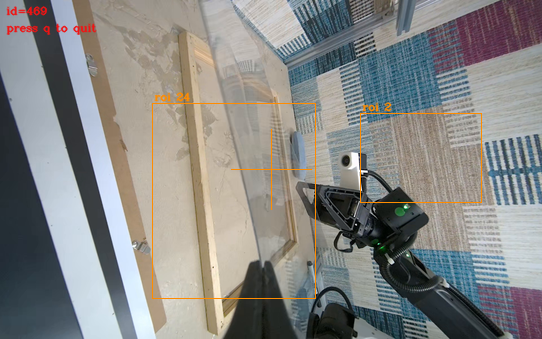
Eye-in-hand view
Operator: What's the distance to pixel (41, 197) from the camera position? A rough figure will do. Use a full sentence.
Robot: Judging by eye, pixel (41, 197) is 16 centimeters from the camera.
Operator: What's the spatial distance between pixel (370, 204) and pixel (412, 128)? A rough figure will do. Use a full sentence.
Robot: The distance from pixel (370, 204) to pixel (412, 128) is 42 centimeters.
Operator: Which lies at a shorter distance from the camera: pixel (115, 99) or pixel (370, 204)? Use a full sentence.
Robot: Of pixel (115, 99) and pixel (370, 204), the camera is closer to pixel (115, 99).
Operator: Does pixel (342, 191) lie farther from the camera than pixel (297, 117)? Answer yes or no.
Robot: No.
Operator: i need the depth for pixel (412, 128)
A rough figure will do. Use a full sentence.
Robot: The distance from the camera to pixel (412, 128) comes out to 59 centimeters.
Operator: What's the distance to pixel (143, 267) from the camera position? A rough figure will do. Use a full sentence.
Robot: The picture puts pixel (143, 267) at a depth of 22 centimeters.
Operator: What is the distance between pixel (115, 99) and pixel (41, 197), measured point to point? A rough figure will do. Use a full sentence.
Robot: The segment joining pixel (115, 99) and pixel (41, 197) has a length of 12 centimeters.
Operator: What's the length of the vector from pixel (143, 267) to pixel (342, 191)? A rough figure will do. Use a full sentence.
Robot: Taking depth into account, pixel (143, 267) and pixel (342, 191) are 30 centimeters apart.
